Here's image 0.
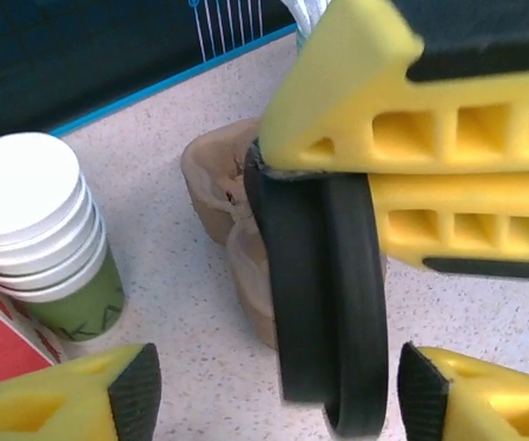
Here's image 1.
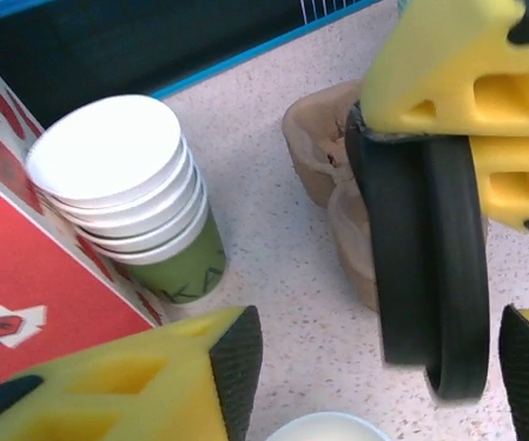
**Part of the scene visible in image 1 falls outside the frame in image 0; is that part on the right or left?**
left

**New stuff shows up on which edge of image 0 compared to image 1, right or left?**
right

